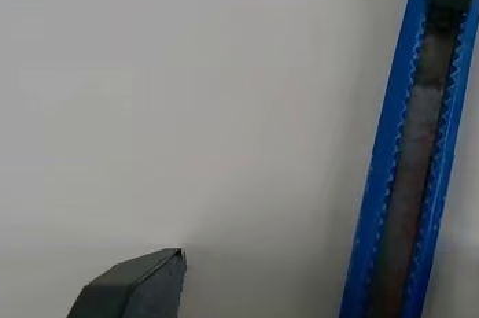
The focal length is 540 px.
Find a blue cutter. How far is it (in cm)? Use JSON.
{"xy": [412, 155], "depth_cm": 9.8}
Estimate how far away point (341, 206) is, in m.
0.10
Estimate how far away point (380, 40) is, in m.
0.10
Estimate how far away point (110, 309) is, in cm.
7.1
